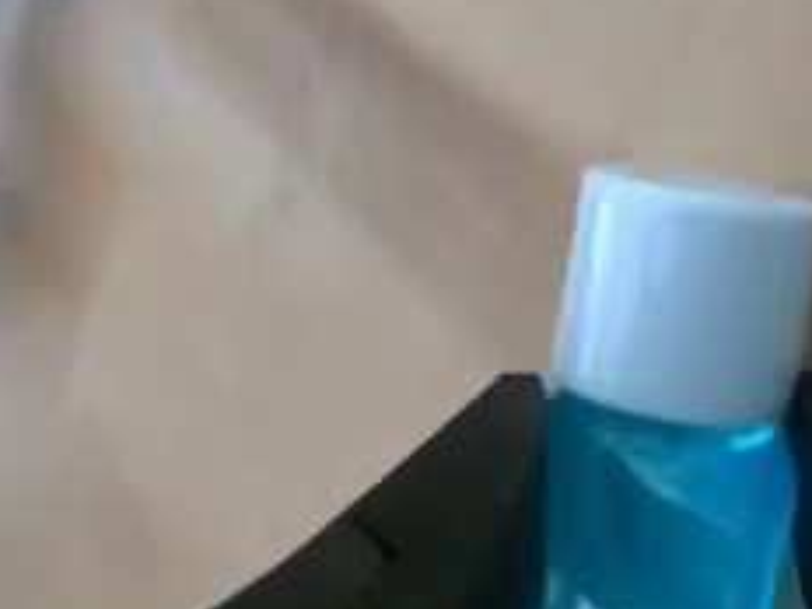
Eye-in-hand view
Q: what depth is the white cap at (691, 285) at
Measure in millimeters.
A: The white cap at (691, 285) sits 101 mm from the camera.
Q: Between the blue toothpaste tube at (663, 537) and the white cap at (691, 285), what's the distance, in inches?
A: The distance separating the blue toothpaste tube at (663, 537) and the white cap at (691, 285) is roughly 0.9 in.
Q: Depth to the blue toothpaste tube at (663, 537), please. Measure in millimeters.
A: From the lens, the blue toothpaste tube at (663, 537) is about 100 mm away.
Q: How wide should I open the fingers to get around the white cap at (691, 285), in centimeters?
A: Width-wise, the white cap at (691, 285) comes in at 2.3 cm.
